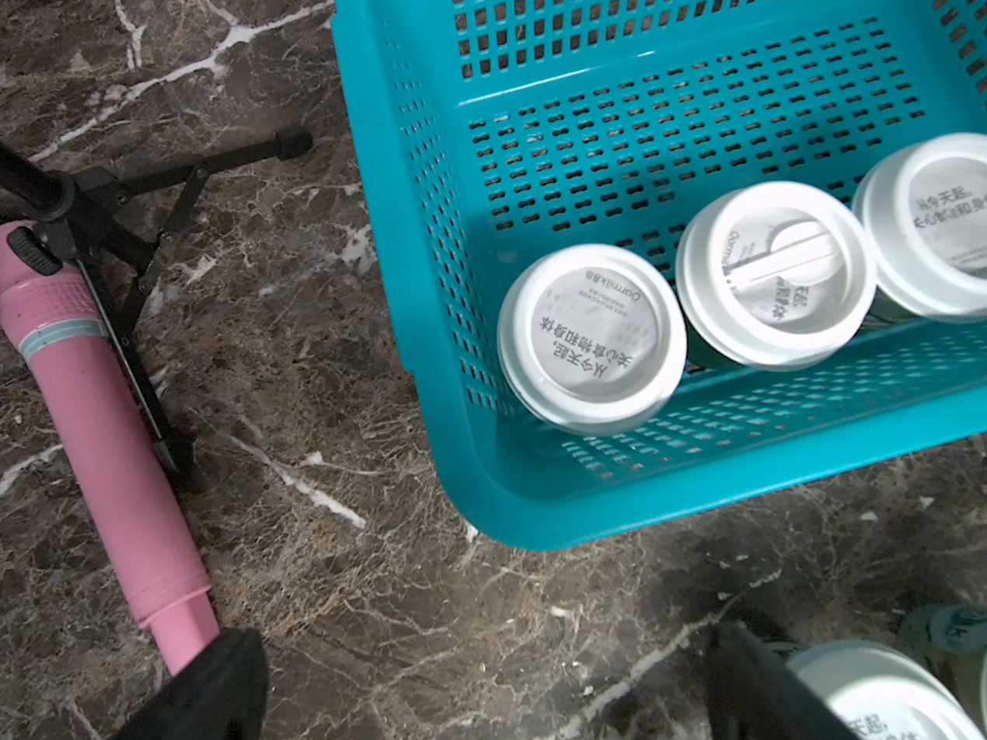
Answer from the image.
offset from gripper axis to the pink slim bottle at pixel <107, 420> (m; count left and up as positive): (0.179, -0.050)
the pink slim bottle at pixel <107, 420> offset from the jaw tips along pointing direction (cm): 14.7
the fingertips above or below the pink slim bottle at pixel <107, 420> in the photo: below
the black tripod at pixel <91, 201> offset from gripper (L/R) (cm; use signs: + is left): 17.2
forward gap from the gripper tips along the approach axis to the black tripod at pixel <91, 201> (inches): 6.7
